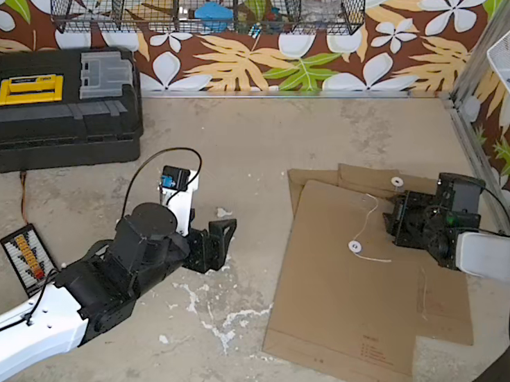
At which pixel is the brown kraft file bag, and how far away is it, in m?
(346, 304), 0.914 m
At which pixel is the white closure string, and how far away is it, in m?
(355, 246), 0.965 m
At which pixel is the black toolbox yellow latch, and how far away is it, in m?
(29, 109), 0.977 m
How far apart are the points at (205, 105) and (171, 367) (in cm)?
60.1
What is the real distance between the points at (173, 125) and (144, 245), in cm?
60.4
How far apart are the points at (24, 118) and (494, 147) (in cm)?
101.7
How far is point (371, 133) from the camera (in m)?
1.16
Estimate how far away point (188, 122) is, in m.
1.17
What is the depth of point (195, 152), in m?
0.59
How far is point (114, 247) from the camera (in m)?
0.60
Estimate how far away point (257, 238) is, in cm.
99.1
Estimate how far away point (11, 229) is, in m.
0.99
